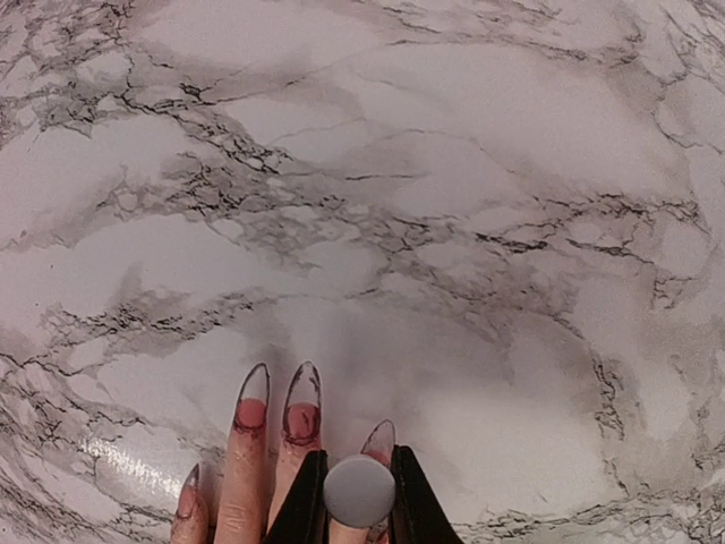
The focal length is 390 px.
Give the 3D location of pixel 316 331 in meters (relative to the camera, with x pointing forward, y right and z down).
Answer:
(0.147, -0.014, 0.024)

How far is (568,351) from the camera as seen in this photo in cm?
14.0

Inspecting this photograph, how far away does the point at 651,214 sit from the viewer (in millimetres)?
142

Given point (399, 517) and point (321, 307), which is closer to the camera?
point (399, 517)

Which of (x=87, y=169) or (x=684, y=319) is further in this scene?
(x=87, y=169)

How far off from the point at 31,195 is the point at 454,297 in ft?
0.731

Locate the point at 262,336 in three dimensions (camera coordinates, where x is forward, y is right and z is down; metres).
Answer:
(0.148, -0.035, 0.026)

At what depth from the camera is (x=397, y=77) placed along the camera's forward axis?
15.4 centimetres

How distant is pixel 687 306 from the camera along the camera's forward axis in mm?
137

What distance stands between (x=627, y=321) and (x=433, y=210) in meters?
0.098

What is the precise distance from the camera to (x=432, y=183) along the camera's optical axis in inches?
5.88

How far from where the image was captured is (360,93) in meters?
0.154

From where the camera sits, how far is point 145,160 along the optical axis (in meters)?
0.158

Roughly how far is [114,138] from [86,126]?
2.5 centimetres

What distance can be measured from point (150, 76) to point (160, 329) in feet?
0.409

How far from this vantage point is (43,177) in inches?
6.40

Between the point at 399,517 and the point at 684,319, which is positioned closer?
the point at 399,517

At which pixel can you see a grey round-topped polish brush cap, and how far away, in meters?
(359,490), 0.071 meters
